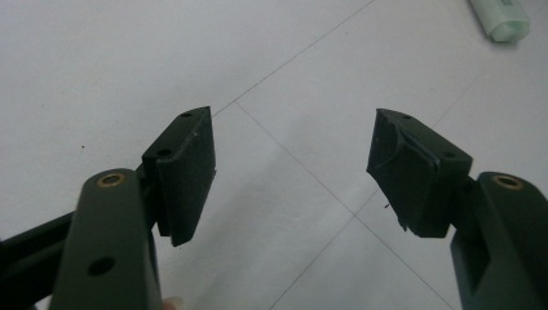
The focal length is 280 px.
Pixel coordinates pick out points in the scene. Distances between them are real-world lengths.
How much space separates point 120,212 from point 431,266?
0.138 meters

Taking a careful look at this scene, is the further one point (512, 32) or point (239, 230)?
point (512, 32)

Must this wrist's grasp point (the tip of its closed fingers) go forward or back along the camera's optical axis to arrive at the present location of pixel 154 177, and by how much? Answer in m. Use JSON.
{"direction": "back", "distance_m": 0.030}

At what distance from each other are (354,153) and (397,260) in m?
0.058

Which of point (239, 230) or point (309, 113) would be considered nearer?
point (239, 230)

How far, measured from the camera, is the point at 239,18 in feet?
0.634

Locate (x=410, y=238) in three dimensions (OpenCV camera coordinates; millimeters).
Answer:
(68, 42, 140)

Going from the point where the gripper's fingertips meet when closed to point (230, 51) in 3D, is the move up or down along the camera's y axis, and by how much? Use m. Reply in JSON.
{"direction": "up", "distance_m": 0.063}

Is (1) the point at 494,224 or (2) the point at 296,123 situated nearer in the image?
(1) the point at 494,224

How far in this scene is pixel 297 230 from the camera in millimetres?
138

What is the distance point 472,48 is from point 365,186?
5.28 inches

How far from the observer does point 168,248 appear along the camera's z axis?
0.428 feet

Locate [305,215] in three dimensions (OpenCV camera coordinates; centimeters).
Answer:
(1.6, 3.0, 14.1)

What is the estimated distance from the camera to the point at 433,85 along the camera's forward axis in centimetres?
17.8

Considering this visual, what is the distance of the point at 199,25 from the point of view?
0.189 m

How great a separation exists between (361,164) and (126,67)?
15.1cm

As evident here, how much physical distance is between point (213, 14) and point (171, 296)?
6.87 inches

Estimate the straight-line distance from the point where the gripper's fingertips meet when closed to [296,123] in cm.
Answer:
5.7

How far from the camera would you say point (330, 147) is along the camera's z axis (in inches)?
6.19

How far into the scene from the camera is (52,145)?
0.482 ft

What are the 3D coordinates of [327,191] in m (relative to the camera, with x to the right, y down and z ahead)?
(0.028, 0.019, 0.147)

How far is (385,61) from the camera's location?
0.601ft

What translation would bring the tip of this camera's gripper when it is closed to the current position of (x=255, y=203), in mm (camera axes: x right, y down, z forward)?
(-14, 29, 34)

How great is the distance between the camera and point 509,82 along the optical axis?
0.184m

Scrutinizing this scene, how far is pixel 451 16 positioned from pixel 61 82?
265 mm

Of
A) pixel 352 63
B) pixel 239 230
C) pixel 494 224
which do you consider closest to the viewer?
pixel 494 224

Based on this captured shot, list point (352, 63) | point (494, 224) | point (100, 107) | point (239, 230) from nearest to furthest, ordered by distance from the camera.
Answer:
point (494, 224)
point (239, 230)
point (100, 107)
point (352, 63)
